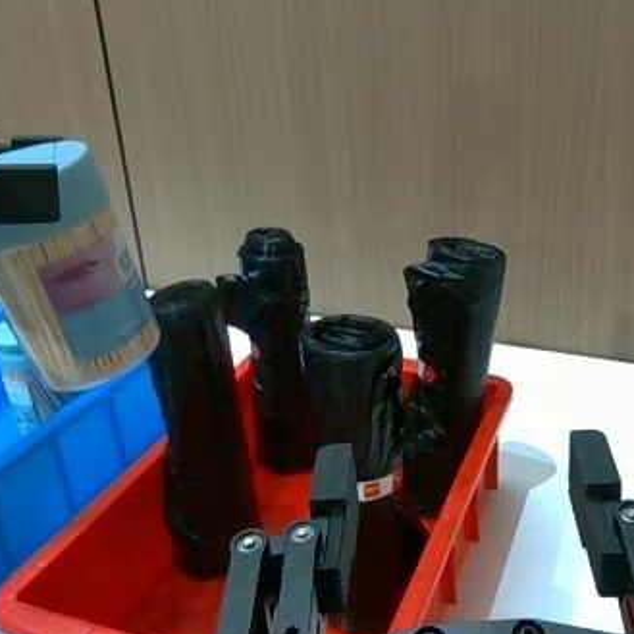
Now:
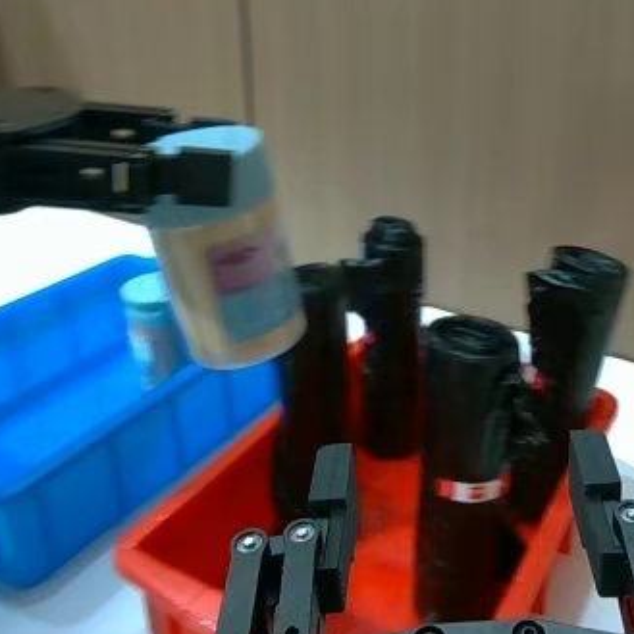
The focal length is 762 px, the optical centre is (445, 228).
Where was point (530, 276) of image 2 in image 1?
[408, 271]
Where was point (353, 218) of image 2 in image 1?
[232, 233]
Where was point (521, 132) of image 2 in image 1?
[395, 131]
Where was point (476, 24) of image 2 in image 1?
[339, 28]
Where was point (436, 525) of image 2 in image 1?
hidden
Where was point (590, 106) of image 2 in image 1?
[459, 101]
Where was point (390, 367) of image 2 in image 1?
[281, 380]
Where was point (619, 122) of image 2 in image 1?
[488, 113]
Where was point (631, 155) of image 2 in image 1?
[503, 144]
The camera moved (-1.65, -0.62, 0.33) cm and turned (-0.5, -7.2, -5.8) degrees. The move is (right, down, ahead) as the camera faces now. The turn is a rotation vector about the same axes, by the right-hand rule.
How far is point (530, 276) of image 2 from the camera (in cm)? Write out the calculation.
Same point in image 1: (408, 271)
Lens distortion: small
Corrected for the turn = (408, 271) rotated by (0.5, 7.2, 5.8) degrees = (500, 265)
Parallax in x = 500 - 530 = -30 px
Pixels from centre = 500 - 445 = 55 px
Depth = (focal length * move right - pixels from centre * move ahead) / parallax = (762 * (-1.65) - 55 * 0.33) / (-30) = (-1257.3 - 18.15) / (-30) = -1275.45 / (-30) = 42.5 cm
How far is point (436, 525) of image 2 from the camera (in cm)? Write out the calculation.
Same point in image 1: hidden, so can't triangulate
Depth by eye: about 36.1 cm
